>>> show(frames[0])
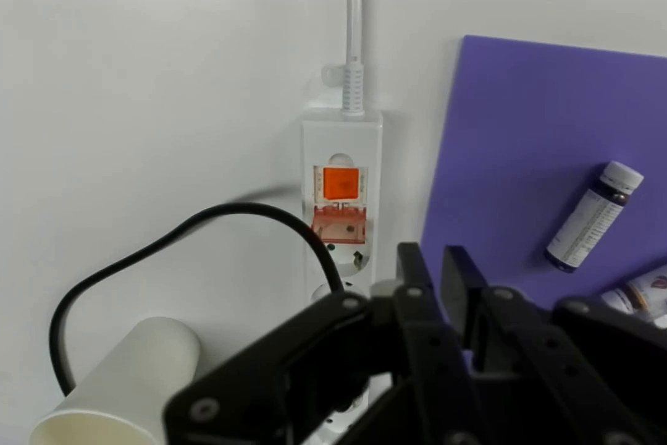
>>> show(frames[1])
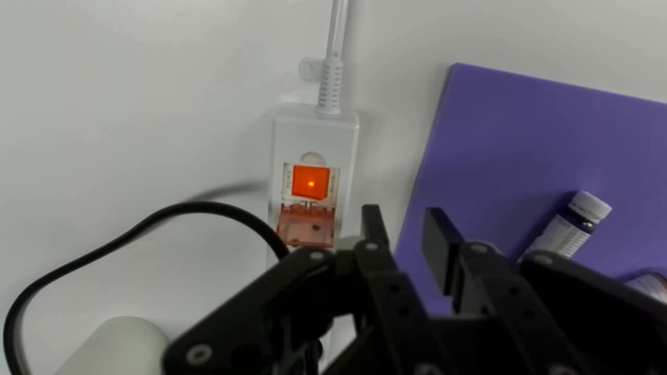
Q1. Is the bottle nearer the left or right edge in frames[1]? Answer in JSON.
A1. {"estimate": "right"}

